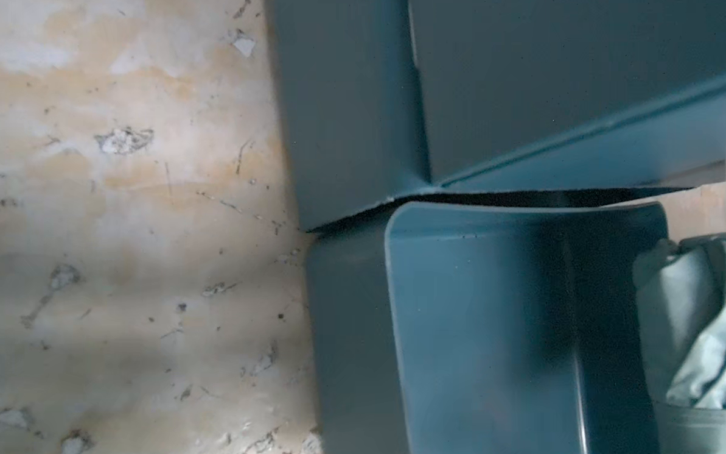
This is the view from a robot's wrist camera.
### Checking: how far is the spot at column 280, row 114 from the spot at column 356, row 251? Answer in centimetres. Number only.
6.7

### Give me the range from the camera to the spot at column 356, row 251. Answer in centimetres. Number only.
12.5

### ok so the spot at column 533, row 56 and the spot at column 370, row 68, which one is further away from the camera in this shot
spot at column 370, row 68

